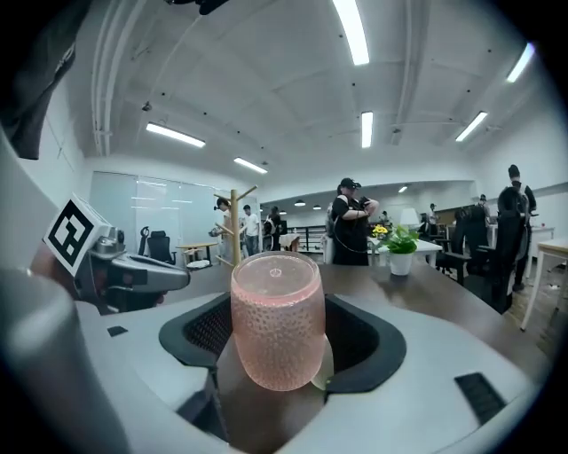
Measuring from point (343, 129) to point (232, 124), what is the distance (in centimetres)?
292.7

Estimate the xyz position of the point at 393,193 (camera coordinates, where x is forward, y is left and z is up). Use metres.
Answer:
(4.930, -5.049, 1.545)

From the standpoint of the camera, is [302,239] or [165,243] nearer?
[165,243]

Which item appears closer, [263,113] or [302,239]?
[263,113]

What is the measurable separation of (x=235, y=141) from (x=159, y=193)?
8.125ft

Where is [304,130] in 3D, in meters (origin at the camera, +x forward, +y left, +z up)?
(3.199, -0.635, 2.686)

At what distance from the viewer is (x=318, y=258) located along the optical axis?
3750 mm

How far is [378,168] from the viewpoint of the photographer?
3.400m

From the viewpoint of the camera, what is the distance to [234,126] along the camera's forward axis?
9.447ft

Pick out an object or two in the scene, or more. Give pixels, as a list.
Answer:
- pink cup [274,324]

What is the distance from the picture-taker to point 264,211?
19.988ft

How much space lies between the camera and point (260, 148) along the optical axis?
3.988 m

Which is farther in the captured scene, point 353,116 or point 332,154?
point 332,154

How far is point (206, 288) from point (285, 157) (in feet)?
16.487

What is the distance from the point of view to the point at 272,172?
5.072 metres

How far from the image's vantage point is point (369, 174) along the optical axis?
355.7 cm

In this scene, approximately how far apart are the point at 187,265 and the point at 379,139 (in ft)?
18.438

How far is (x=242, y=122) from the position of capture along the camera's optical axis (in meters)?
2.808
